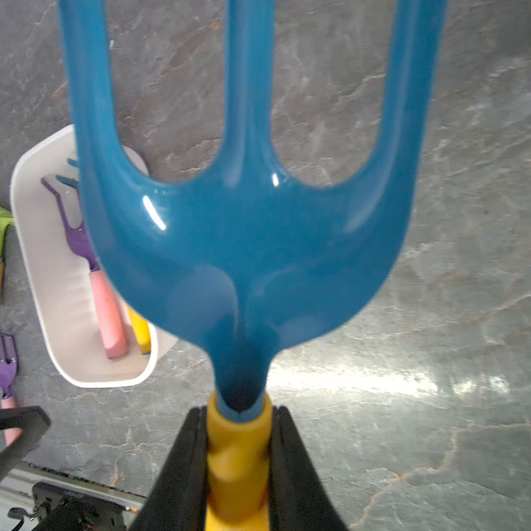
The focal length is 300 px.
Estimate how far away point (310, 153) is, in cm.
26.1
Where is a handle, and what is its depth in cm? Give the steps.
Pixel: (114, 341)
Edge pixels: (98, 270), (118, 357)
Size in the image = √((118 − 98)² + (357 − 270)²) = 89 px
Physical size ≈ 9.9 cm
Depth = focal length × physical size ÷ size in the image = 300 × 9.9 ÷ 89 = 33.4 cm
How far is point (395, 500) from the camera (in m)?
0.268
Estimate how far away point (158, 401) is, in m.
0.370
